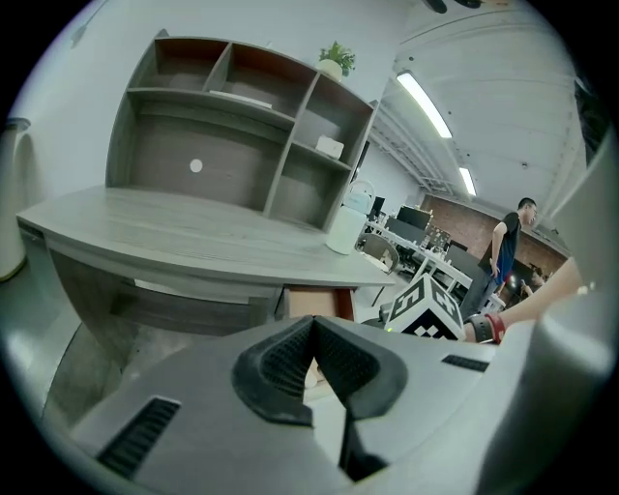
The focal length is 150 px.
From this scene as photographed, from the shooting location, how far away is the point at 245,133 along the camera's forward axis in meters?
0.422

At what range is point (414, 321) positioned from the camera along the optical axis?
0.354 ft

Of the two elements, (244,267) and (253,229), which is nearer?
(244,267)

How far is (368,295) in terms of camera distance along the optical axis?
163.7 centimetres

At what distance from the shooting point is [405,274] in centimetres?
303.0

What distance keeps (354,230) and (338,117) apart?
50.7 centimetres

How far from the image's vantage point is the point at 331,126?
1.641ft

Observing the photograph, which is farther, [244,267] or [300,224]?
[300,224]

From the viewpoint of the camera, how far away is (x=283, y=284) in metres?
0.277

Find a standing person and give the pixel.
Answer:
[508,247]

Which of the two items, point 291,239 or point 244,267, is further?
point 291,239

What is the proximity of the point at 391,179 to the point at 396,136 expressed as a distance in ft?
4.182

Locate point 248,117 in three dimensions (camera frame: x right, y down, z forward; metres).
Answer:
(-0.209, -0.439, 0.382)

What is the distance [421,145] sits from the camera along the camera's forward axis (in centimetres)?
234.5

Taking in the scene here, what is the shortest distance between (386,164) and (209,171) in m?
4.394

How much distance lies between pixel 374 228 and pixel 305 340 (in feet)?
10.080

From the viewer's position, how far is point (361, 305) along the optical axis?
55.46 inches

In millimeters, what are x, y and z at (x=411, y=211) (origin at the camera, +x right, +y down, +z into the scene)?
(1740, -585, 2154)
